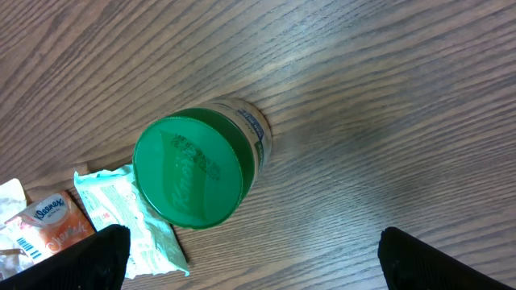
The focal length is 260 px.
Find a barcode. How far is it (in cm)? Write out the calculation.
Pixel: (27, 246)
Edge pixels: (19, 238), (37, 256)
Size in pixels = √((37 - 19)² + (256 - 238)²) = 25 px
True size ≈ 2.3 cm
Distance from the camera = focal length · true size / size in pixels = 260 · 2.3 / 25 = 23.9 cm
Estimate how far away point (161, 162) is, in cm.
14.1
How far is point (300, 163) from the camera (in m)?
0.210
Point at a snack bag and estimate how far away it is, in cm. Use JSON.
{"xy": [49, 225], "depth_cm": 24.6}
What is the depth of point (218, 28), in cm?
19.7
